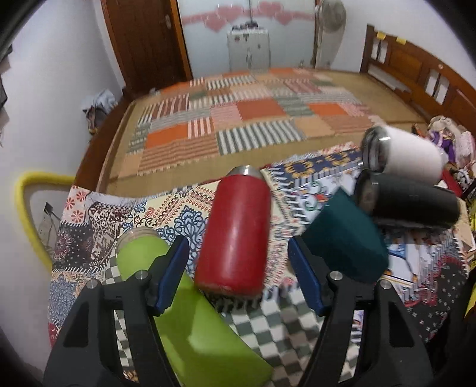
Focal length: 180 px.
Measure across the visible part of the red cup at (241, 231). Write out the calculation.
Real size ≈ 5.6 cm
Edges: (205, 227), (269, 234)
Apparent size = √((269 - 205)² + (234 - 227)²) = 64 px
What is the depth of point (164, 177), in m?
0.522
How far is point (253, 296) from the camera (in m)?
0.127
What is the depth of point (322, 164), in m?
0.251
